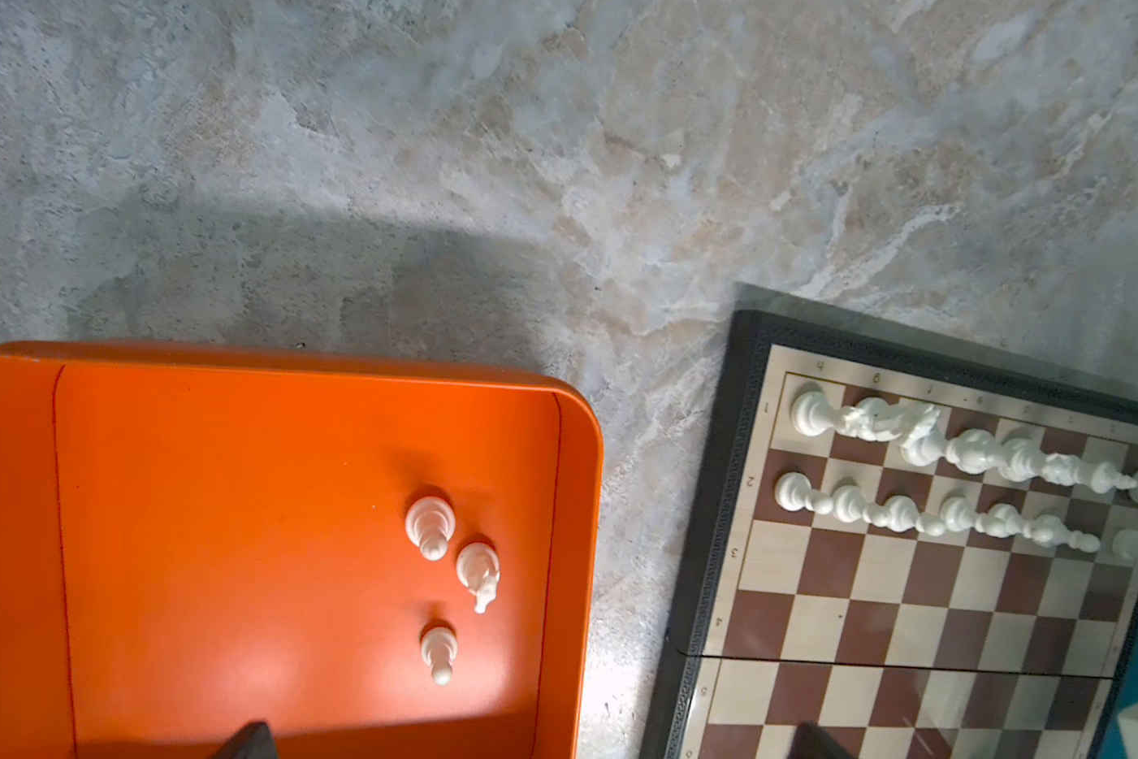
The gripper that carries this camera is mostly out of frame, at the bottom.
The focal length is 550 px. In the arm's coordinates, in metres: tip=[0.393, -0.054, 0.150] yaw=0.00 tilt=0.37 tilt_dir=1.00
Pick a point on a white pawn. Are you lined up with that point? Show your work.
White pawn: pixel (798, 496)
Spot straight below the gripper: (457, 514)
Error right in the picture ~ 0.146 m
Error up in the picture ~ 0.003 m
Picture right, in the arm's axes = (cos(yaw), sin(yaw)) = (cos(0.00), sin(0.00)) = (1.000, 0.000)
Picture up, in the arm's axes = (-sin(yaw), cos(yaw)) = (0.000, 1.000)
Move = error right * picture right + error up * picture up = 0.146 * (1.000, 0.000) + 0.003 * (0.000, 1.000) = (0.146, 0.003) m
Goal = tip + move = (0.393, -0.054) + (0.146, 0.003) = (0.539, -0.051) m
Distance to move = sqrt(0.146**2 + 0.003**2) = 0.146 m
Lined up (within 0.02 m)? 0.146 >= 0.02, so no
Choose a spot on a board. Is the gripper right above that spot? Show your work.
Board: pixel (949, 646)
Spot straight below the gripper: (457, 514)
Error right in the picture ~ 0.253 m
Error up in the picture ~ -0.081 m
Picture right, in the arm's axes = (cos(yaw), sin(yaw)) = (cos(0.00), sin(0.00)) = (1.000, 0.000)
Picture up, in the arm's axes = (-sin(yaw), cos(yaw)) = (0.000, 1.000)
Move = error right * picture right + error up * picture up = 0.253 * (1.000, 0.000) + (-0.081) * (0.000, 1.000) = (0.253, -0.081) m
Goal = tip + move = (0.393, -0.054) + (0.253, -0.081) = (0.646, -0.135) m
Distance to move = sqrt(0.253**2 + (-0.081)**2) = 0.266 m
Lined up (within 0.02 m)? 0.266 >= 0.02, so no
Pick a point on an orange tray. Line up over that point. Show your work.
Orange tray: pixel (186, 578)
Spot straight below the gripper: (457, 514)
Error right in the picture ~ -0.103 m
Error up in the picture ~ -0.019 m
Picture right, in the arm's axes = (cos(yaw), sin(yaw)) = (cos(0.00), sin(0.00)) = (1.000, 0.000)
Picture up, in the arm's axes = (-sin(yaw), cos(yaw)) = (0.000, 1.000)
Move = error right * picture right + error up * picture up = -0.103 * (1.000, 0.000) + (-0.019) * (0.000, 1.000) = (-0.103, -0.019) m
Goal = tip + move = (0.393, -0.054) + (-0.103, -0.019) = (0.290, -0.073) m
Distance to move = sqrt((-0.103)**2 + (-0.019)**2) = 0.105 m
Already lined up (within 0.02 m)? 0.105 >= 0.02, so no
